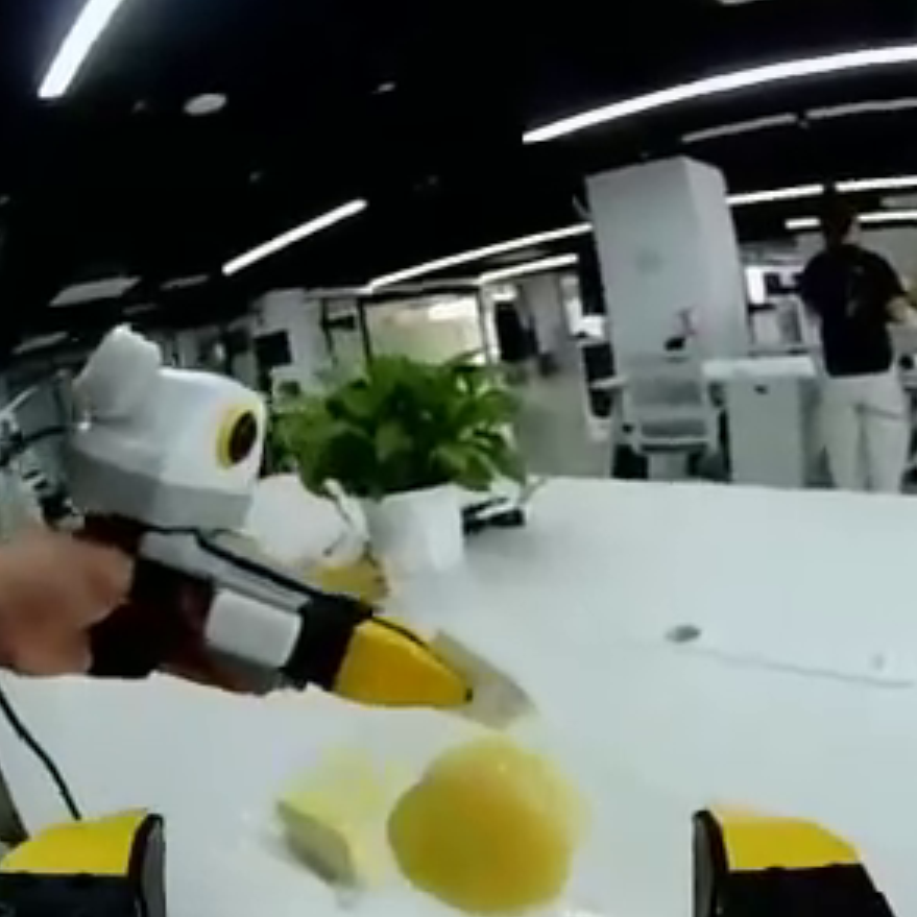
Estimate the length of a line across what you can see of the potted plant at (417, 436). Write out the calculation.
Physical span ≈ 26.4 cm
Opposite edges: (355, 498), (484, 370)
Span in the image = √((484 − 355)² + (498 − 370)²) = 182 px
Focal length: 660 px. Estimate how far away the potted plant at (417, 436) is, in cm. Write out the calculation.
Depth = focal length × physical span / span in the image = 660 × 26.4 / 182 = 95.7 cm
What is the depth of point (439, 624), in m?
0.792
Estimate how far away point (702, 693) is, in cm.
53.8
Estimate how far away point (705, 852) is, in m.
0.089
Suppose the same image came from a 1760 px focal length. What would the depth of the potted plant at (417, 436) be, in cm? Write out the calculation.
Depth = focal length × physical span / span in the image = 1760 × 26.4 / 182 = 255.3 cm
